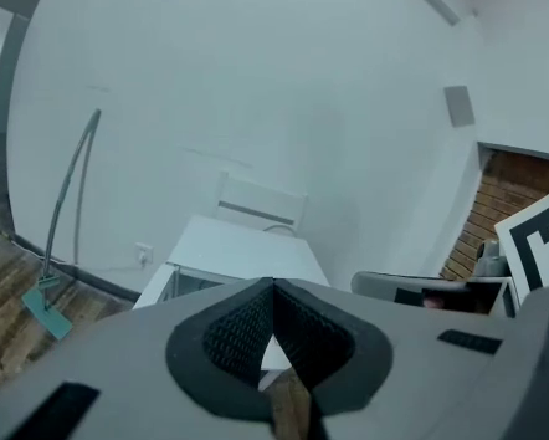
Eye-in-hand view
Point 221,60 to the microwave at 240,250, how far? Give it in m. 0.64 meters
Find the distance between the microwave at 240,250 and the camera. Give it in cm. 56 centimeters
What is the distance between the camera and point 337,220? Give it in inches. 32 inches
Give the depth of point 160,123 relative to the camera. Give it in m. 0.54 meters
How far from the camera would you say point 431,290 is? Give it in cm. 10 centimeters
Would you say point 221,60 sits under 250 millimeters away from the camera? no
